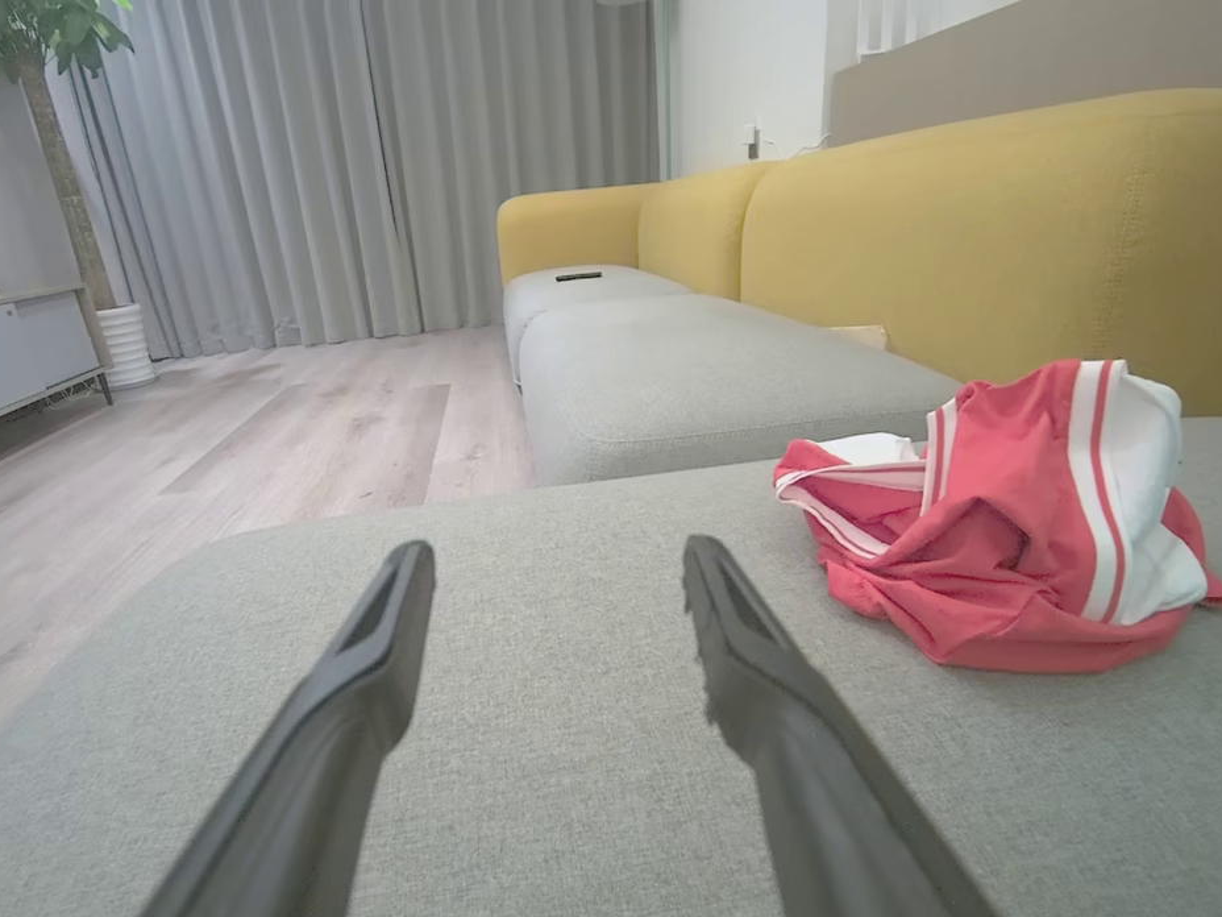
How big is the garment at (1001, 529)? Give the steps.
True span ≈ 13.9 cm
Opposite edges: (961, 390), (1042, 670)
Span in the image = √((1042 − 961)² + (670 − 390)²) = 291 px
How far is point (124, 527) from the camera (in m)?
1.498
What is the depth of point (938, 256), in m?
0.934
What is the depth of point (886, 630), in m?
0.317
